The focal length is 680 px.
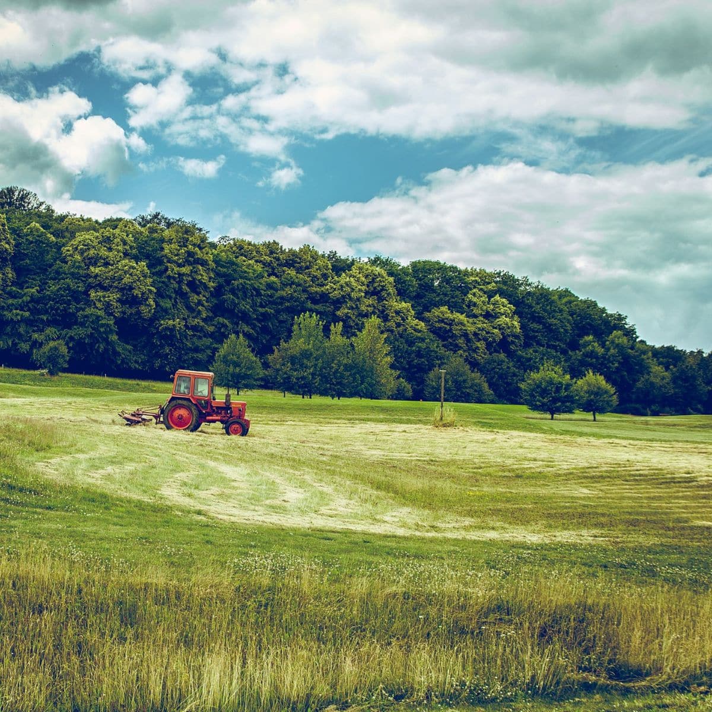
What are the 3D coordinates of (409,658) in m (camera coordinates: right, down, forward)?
(0.65, 3.67, 8.32)

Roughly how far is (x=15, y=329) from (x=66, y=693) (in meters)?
77.1

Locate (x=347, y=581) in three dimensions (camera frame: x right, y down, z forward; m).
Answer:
(-0.14, 3.59, 10.88)

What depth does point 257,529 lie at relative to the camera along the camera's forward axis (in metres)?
15.4

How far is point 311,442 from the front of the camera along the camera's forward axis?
121 feet

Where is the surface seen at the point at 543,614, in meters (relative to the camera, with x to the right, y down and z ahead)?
(2.81, 3.88, 10.27)

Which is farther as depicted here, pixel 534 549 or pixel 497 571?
pixel 534 549

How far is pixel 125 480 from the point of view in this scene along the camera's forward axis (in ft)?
62.3

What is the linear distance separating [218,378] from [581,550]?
5383 cm

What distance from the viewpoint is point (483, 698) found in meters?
7.82

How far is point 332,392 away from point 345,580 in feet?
196

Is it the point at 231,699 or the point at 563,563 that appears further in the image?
the point at 563,563

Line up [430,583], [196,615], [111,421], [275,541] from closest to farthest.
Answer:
[196,615]
[430,583]
[275,541]
[111,421]

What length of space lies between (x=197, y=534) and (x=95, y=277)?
72.2 metres

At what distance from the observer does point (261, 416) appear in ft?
166

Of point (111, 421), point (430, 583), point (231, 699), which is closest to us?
point (231, 699)

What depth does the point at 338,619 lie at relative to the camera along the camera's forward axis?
9.50 metres

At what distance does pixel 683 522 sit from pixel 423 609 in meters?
14.9

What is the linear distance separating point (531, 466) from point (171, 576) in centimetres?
2638

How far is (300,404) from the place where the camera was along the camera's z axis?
57562 mm

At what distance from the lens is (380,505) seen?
21391mm

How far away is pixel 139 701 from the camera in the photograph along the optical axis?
23.5ft
